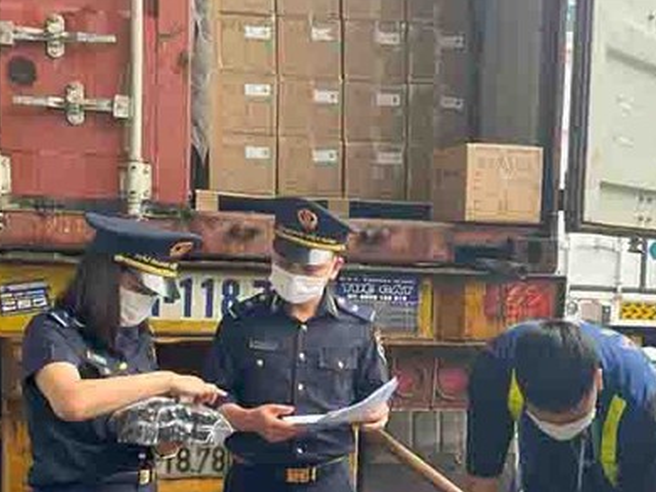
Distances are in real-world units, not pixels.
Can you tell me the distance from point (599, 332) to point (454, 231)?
1269 mm

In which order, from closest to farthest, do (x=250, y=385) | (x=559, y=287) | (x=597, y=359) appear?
(x=597, y=359), (x=250, y=385), (x=559, y=287)

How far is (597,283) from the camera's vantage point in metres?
8.59

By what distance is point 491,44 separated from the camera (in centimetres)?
449

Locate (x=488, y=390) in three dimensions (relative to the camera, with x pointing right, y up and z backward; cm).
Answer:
(39, -35, -273)

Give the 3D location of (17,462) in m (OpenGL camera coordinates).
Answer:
(-1.01, -0.71, -3.76)

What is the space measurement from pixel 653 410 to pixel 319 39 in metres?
2.36

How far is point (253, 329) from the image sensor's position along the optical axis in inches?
130

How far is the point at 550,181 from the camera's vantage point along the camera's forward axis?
4.06 m

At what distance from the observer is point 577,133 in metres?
4.00

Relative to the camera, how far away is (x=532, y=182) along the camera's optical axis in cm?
395

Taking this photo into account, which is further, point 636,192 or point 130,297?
point 636,192

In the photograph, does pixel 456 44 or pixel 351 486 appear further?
pixel 456 44

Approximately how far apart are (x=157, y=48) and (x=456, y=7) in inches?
53.8

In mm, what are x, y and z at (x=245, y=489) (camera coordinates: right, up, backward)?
(-234, -689, -3209)

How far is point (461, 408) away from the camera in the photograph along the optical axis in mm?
4018

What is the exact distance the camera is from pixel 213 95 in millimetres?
4386

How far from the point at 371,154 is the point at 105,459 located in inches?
82.4

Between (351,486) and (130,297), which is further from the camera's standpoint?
(351,486)

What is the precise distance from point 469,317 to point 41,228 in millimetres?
1434

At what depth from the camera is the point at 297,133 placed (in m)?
4.44

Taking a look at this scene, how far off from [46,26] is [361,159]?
52.6 inches

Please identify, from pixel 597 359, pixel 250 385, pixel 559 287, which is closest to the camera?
pixel 597 359
